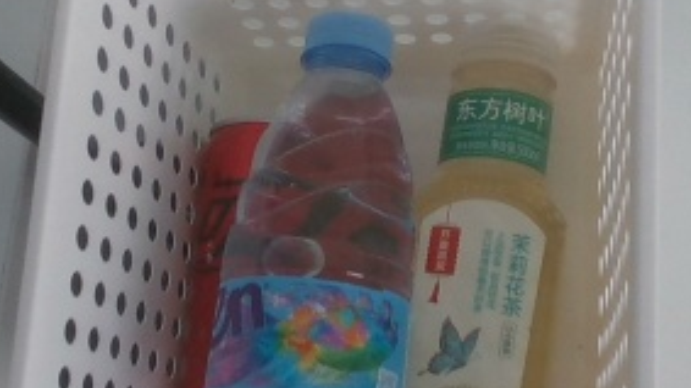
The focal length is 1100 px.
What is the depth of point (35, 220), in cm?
32.5
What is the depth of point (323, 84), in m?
0.369
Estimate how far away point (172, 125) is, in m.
0.411
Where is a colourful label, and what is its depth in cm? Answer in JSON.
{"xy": [311, 335], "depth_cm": 32.8}
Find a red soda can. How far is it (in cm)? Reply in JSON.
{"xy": [223, 172], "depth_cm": 43.2}
